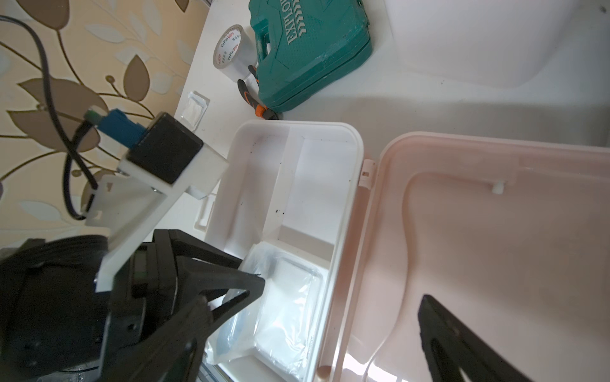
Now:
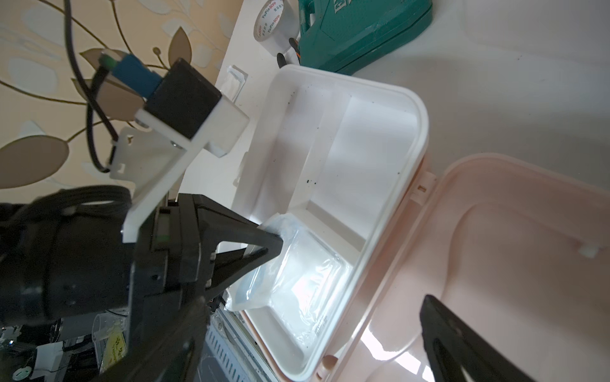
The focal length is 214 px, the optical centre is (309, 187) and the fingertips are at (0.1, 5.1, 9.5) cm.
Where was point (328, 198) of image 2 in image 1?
[297, 220]
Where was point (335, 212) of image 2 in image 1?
[305, 229]
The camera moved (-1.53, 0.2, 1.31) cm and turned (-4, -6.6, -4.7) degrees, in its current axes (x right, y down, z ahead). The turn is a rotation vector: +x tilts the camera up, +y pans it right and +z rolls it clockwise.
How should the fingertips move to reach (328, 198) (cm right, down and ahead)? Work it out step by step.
Match in image 1: (297, 220)
Lens distortion: small
With the camera's turn undone = (297, 220) rotated by (4, 6.6, 4.7) degrees = (320, 205)
Shift in x = 320 - 328 = -8 px, too small to triangulate
Estimated depth ≈ 19.4 cm
Right of the camera = (x - centre x) · depth / focal length = (328 - 309) · 19.4 / 214 = 1.7 cm
Down from the camera = (y - centre y) · depth / focal length = (198 - 187) · 19.4 / 214 = 1.0 cm
From the fingertips = (right, down, depth) - fingertips = (1.7, 1.0, 19.4) - (0.1, 5.1, 9.5) = (1.6, -4.1, 9.9) cm
Between the fingers? no
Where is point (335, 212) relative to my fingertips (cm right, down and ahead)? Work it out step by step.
Match in image 1: (305, 229)
Lens distortion: small
With the camera's turn undone = (305, 229) rotated by (4, 6.6, 4.7) degrees = (327, 214)
Shift in x = 327 - 335 = -8 px, too small to triangulate
Estimated depth ≈ 18.7 cm
Right of the camera ≈ 2.3 cm
Down from the camera ≈ 2.0 cm
From the fingertips = (right, down, depth) - fingertips = (2.3, 2.0, 18.7) - (0.1, 5.1, 9.5) = (2.2, -3.1, 9.2) cm
Between the fingers? no
